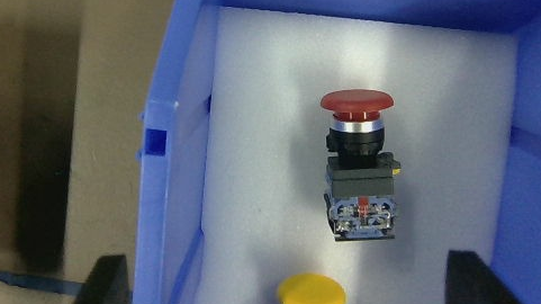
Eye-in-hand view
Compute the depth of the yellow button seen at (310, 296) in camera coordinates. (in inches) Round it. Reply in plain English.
11 inches from the camera.
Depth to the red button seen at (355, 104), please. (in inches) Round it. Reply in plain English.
It's about 11 inches away.
